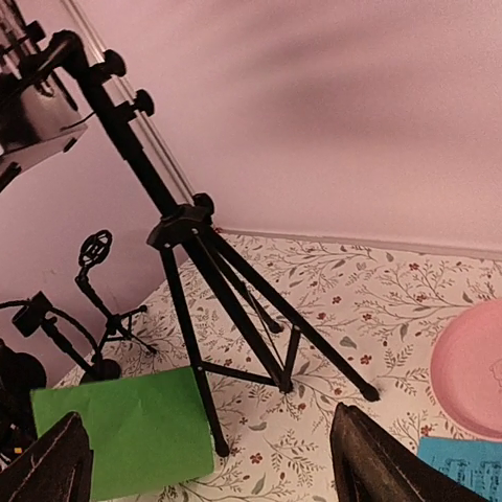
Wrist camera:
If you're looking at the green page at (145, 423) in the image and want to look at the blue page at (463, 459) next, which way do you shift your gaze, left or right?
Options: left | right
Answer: right
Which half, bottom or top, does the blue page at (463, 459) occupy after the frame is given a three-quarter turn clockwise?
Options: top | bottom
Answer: top
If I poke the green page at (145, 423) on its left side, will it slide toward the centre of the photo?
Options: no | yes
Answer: yes
